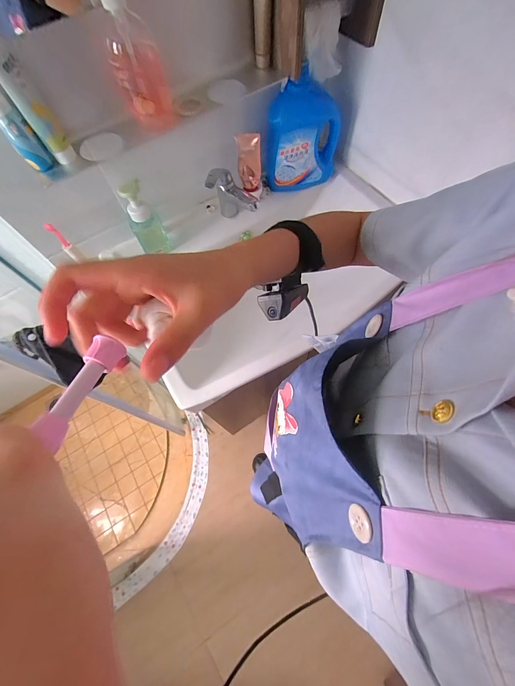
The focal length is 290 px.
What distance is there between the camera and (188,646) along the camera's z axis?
1.117 metres

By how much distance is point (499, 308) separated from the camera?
6.95 inches

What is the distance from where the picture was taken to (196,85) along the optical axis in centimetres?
53.6

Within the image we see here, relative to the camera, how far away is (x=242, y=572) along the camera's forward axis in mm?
1203

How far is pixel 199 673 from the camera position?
1077 mm

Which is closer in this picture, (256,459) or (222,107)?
(222,107)

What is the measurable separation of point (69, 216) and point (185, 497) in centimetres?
121.6

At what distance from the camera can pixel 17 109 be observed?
0.425m

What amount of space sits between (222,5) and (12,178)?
0.505 meters

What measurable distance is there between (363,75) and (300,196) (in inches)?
11.25

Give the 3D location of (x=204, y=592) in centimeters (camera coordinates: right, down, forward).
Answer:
(-21.6, 102.3, 117.8)

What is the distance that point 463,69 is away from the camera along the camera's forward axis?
2.025ft

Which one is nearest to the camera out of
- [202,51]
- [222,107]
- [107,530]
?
[222,107]

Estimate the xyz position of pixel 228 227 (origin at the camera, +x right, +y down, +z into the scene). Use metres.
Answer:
(-0.079, -0.317, 0.786)

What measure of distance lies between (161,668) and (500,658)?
1.531 m

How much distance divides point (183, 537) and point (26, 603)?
1388 mm

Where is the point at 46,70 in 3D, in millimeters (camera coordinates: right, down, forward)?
(-395, -511, 539)

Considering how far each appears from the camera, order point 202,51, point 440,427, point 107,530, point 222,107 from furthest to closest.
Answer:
point 107,530, point 202,51, point 222,107, point 440,427

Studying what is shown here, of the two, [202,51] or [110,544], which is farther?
[110,544]

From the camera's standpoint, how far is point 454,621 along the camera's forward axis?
13.7 centimetres

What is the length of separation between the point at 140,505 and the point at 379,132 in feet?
5.589

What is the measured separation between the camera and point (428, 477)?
0.169 meters

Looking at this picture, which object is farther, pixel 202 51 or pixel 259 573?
pixel 259 573
